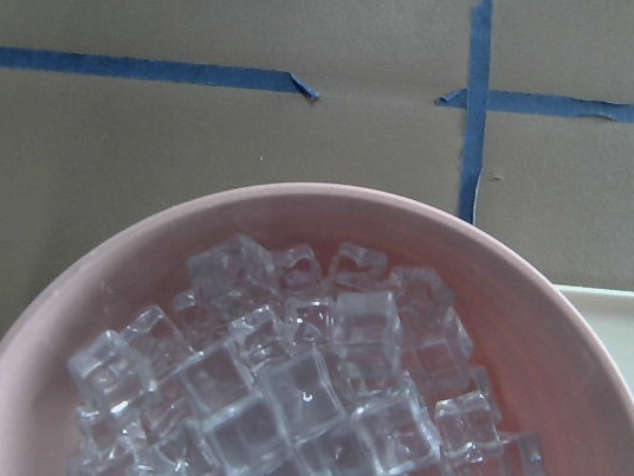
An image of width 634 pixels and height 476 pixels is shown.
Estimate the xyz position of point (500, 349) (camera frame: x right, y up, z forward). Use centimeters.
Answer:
(6.6, -4.0, 19.9)

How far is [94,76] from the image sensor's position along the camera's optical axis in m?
0.26

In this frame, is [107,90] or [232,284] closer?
[232,284]

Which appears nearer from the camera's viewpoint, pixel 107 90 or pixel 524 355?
pixel 524 355

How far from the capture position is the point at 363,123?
263 mm

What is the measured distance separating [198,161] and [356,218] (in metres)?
0.12

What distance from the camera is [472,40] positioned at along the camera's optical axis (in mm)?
268

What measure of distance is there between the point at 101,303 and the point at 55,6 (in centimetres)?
16.8

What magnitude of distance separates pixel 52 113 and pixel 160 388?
5.82 inches

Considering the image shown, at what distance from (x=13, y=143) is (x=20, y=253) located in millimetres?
53

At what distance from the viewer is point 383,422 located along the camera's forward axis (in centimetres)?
19.0

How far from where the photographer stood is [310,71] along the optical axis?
0.26 metres

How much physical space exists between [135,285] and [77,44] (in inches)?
5.66

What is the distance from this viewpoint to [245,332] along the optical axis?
0.636ft

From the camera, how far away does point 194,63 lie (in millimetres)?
261

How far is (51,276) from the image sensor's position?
0.25m

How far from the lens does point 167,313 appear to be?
0.664 ft

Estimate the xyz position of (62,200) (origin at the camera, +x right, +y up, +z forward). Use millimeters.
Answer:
(-120, 18, 255)

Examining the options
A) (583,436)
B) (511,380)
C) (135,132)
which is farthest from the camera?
(135,132)

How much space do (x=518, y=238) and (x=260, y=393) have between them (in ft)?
0.48

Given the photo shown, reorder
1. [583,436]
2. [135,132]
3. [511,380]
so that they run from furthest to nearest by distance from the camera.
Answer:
[135,132]
[511,380]
[583,436]

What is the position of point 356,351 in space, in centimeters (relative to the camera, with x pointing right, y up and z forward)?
(1.4, -4.0, 19.3)
